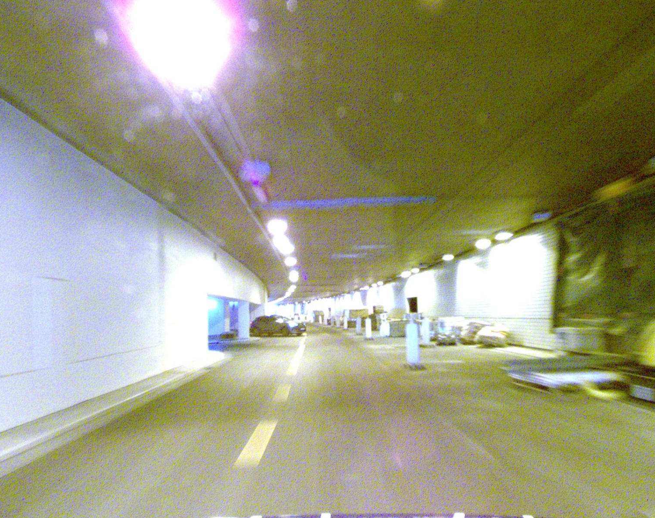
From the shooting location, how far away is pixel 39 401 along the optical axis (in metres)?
5.52

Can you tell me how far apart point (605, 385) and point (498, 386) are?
189cm

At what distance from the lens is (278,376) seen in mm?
10434

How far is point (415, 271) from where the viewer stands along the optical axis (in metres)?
29.5

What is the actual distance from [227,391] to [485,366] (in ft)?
23.1

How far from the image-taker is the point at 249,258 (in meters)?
19.6

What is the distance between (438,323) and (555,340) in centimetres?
1075

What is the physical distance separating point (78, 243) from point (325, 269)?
755 inches

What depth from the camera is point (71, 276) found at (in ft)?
21.7

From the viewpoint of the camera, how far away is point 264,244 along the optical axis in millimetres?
15581

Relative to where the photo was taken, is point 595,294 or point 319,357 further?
point 319,357

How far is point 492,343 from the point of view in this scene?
14766 millimetres

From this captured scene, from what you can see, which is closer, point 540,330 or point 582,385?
point 582,385

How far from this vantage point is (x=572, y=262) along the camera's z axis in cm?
1183

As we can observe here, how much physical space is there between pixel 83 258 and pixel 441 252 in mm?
16125

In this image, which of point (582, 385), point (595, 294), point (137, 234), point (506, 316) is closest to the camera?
point (582, 385)

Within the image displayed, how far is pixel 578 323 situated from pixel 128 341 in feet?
39.4

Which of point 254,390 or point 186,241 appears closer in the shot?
point 254,390

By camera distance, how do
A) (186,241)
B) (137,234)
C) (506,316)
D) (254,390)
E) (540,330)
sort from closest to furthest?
(254,390), (137,234), (186,241), (540,330), (506,316)

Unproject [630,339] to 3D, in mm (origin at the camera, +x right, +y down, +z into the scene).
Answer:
(7282, 1954, 9323)

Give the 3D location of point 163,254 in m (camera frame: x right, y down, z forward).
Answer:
(-4.33, -0.07, 10.50)

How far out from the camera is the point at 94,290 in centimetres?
725

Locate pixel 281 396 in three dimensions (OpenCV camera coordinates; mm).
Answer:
(-936, 2791, 7708)
